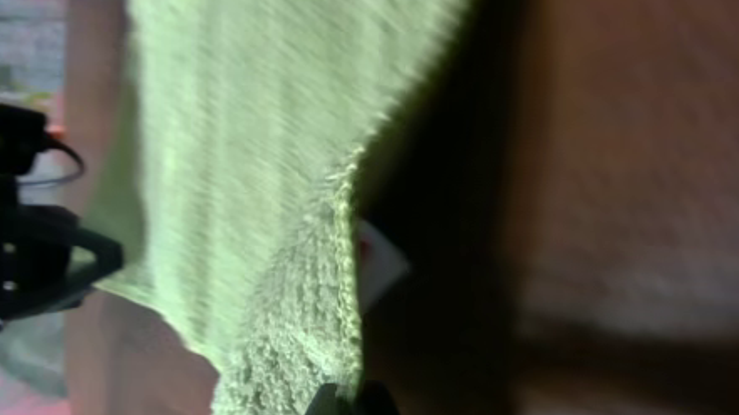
Pixel <211, 333> is at a depth of 19 cm.
Seen from the camera, pixel <518, 298> lies at a depth of 8 cm.
The depth at pixel <511, 338> is 8 cm.
The depth gap between pixel <501, 111> and the farther pixel <126, 245> is 21 cm.
From the camera, pixel <34, 161> is more distant than pixel <567, 47> by 25 cm.
